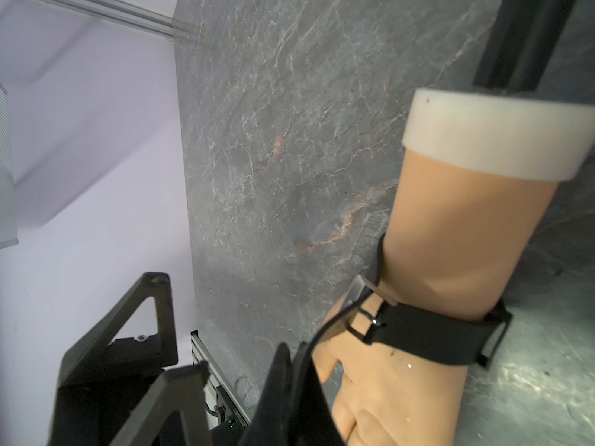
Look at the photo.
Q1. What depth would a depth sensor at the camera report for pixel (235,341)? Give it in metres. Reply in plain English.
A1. The depth of pixel (235,341) is 0.386 meters.

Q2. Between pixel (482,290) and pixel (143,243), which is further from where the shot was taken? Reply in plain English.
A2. Of the pair pixel (143,243) and pixel (482,290), the one farther out is pixel (143,243).

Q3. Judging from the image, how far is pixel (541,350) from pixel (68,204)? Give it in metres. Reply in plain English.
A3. Pixel (68,204) lies at a distance from pixel (541,350) of about 0.680 meters.

